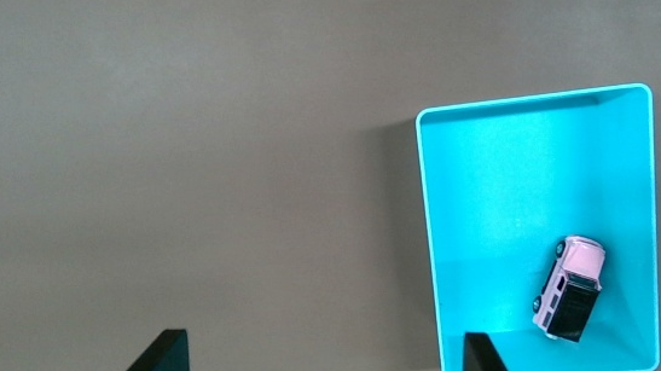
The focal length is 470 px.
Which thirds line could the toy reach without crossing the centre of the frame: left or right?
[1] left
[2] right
[2]

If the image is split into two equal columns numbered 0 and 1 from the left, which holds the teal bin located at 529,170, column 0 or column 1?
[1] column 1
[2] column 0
[1]

